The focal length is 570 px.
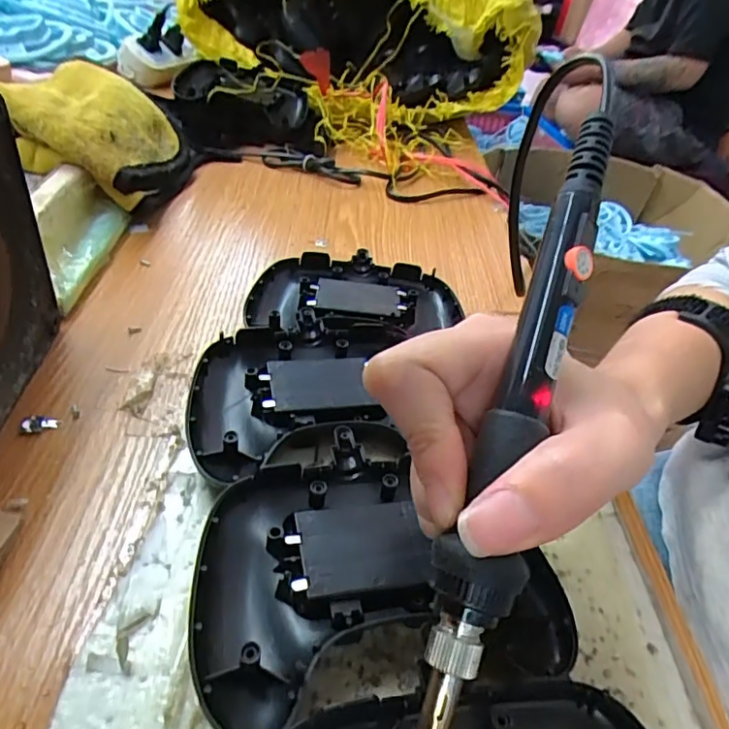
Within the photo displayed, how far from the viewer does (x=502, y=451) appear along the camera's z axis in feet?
0.459

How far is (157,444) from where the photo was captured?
0.251 m

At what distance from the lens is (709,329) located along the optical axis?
0.284 metres

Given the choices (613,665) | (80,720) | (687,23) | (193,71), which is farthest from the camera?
(687,23)

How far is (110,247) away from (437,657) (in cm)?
33.3

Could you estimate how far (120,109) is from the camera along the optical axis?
1.347 feet

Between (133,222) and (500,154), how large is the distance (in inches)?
52.85

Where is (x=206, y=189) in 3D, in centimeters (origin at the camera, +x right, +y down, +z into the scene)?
(-13.2, -14.7, 47.4)

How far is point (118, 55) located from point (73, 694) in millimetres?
697

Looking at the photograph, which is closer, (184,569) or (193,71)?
(184,569)

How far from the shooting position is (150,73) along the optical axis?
665 millimetres

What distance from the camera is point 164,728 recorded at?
16.5cm

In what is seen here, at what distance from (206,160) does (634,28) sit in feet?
6.740

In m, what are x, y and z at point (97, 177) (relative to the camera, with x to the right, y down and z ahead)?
(-0.178, -0.124, 0.377)

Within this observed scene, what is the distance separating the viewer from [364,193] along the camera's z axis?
51.2cm

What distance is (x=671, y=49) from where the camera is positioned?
5.606 feet

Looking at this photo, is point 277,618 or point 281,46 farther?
point 281,46

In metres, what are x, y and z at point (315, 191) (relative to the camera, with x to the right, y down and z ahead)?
(-0.044, -0.154, 0.502)

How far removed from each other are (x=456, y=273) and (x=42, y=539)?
0.988 ft

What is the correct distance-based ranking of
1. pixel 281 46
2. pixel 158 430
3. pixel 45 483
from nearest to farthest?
pixel 45 483
pixel 158 430
pixel 281 46

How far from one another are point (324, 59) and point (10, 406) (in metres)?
0.446

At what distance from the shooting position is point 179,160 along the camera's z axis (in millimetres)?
469

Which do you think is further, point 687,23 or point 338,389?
point 687,23
